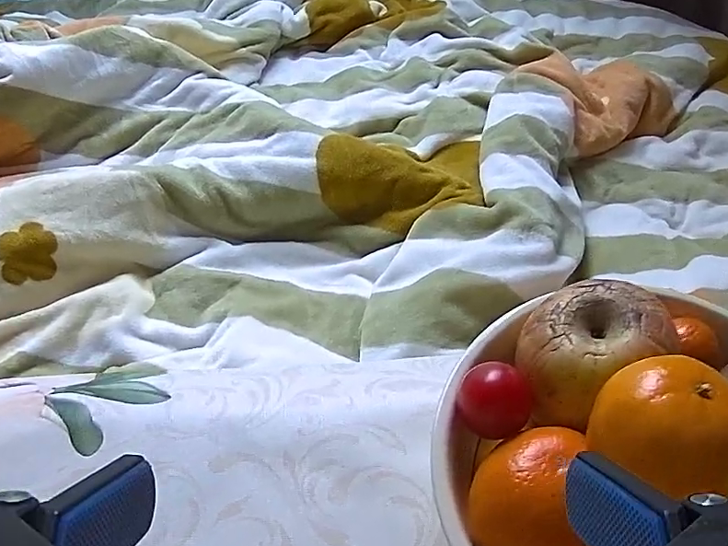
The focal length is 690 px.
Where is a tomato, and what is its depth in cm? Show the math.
Pixel: (491, 396)
Edges: (474, 433), (515, 367)
Size in the image = √((515 - 474)² + (433 - 367)²) = 78 px
Real size ≈ 3.0 cm
Depth = focal length × real size / size in the image = 690 × 3.0 / 78 = 26.5 cm
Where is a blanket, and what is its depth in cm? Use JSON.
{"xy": [175, 214], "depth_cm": 65.2}
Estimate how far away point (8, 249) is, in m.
0.595
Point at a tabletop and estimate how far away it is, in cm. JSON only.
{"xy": [266, 474], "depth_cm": 28.4}
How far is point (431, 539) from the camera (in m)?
0.264
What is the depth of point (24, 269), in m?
0.595
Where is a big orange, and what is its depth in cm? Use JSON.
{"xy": [670, 426], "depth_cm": 19.4}
